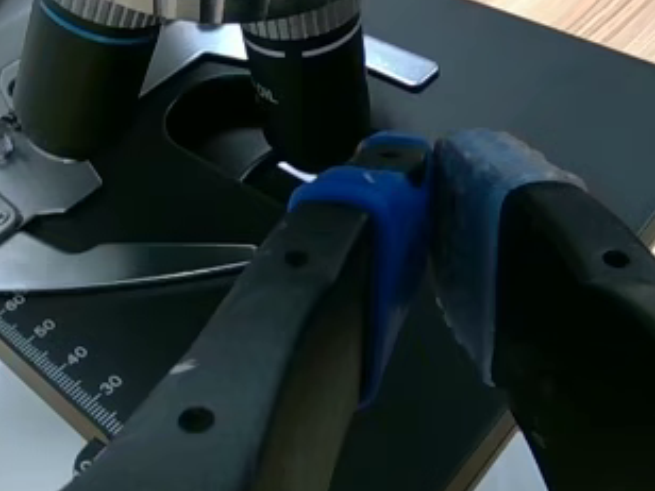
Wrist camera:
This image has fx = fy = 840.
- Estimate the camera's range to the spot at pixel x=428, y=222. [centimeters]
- Estimated at 13.0 centimeters.
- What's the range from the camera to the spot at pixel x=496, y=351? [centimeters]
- Somewhere near 11.7 centimeters.
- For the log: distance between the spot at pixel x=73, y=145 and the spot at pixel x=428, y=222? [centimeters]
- Estimated: 8.4 centimeters.
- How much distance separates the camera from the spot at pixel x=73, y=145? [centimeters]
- 17.5 centimeters or so.
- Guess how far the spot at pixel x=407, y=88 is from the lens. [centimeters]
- 19.1 centimeters or so.
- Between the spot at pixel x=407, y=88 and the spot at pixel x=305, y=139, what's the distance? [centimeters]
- I get 3.0 centimeters.
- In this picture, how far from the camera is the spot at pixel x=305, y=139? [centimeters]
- Estimated at 17.7 centimeters.
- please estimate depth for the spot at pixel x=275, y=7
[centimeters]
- Its depth is about 12.9 centimeters.
